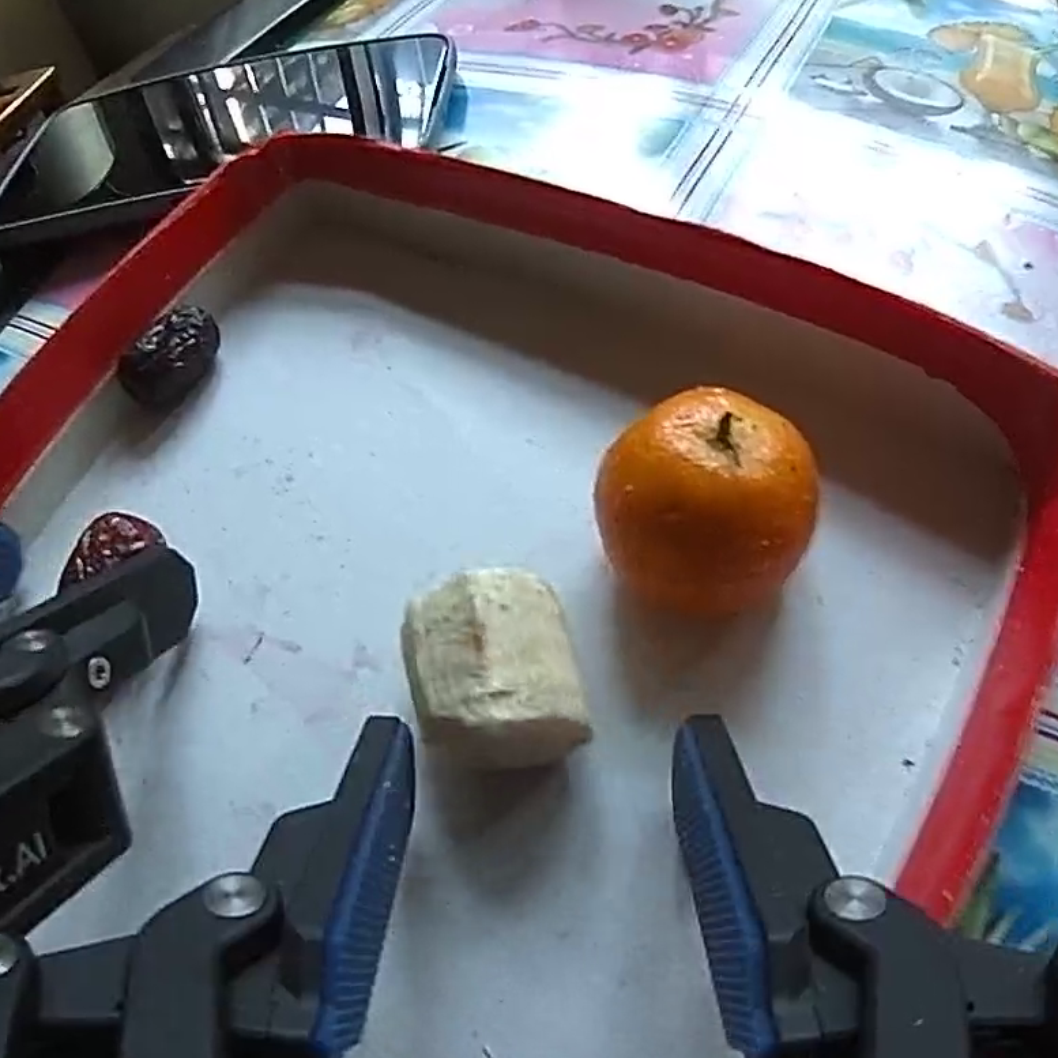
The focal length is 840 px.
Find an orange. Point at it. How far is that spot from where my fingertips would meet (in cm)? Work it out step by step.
Where the fingertips would meet: at (545, 763), depth ≈ 12.9 cm
Orange: at (710, 486), depth ≈ 12.1 cm
Ahead = object depth − fingertip depth = 12.1 − 12.9 = -0.8 cm
Right of the fingertips ≈ 2.4 cm
Down from the fingertips ≈ -4.3 cm
Straight-line distance = √(ahead² + right² + down²) = √((-0.8)² + 2.4² + (-4.3)²) = 5.0 cm
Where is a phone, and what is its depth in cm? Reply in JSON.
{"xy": [112, 159], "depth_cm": 23.8}
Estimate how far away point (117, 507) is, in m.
0.18
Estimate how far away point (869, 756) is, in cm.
12.8
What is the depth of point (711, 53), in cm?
24.0
